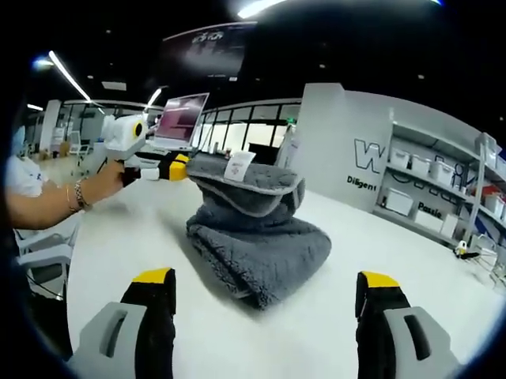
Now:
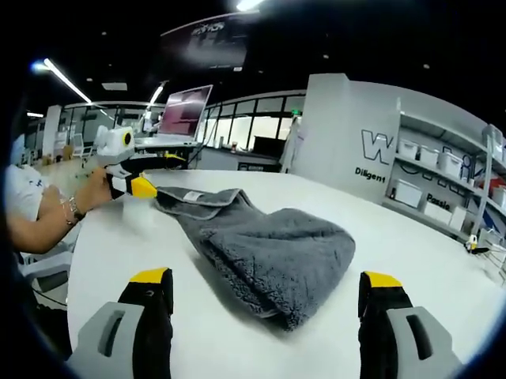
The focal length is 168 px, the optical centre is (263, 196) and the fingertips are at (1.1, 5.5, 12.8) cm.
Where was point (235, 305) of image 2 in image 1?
[215, 285]
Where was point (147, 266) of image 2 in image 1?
[149, 265]
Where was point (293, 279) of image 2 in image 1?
[264, 263]
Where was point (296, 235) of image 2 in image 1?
[274, 232]
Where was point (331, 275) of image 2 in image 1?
[303, 265]
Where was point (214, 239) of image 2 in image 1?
[200, 232]
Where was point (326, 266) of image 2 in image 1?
[298, 257]
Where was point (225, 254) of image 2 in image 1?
[209, 243]
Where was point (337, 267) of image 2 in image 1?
[309, 260]
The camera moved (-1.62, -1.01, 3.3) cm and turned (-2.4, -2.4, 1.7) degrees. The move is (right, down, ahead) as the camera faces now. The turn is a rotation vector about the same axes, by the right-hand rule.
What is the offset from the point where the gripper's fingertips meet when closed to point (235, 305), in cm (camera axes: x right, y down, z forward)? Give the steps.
In image 1: (215, 285)
Lens distortion: too large to triangulate
Depth ≈ 14.3 cm
Right of the camera ≈ -2.9 cm
Down from the camera ≈ 11.0 cm
Offset = (right, down, depth) - fingertips = (-2.9, 11.0, 14.3) - (1.1, 5.5, 12.8) = (-4.0, 5.5, 1.5) cm
Would the fingertips close on that exact spot? no
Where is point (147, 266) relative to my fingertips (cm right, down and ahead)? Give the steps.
In image 1: (149, 265)
Lens distortion: too large to triangulate
Depth ≈ 15.4 cm
Right of the camera ≈ -14.1 cm
Down from the camera ≈ 8.5 cm
Offset = (right, down, depth) - fingertips = (-14.1, 8.5, 15.4) - (1.1, 5.5, 12.8) = (-15.2, 3.0, 2.6) cm
Would the fingertips close on that exact spot? no
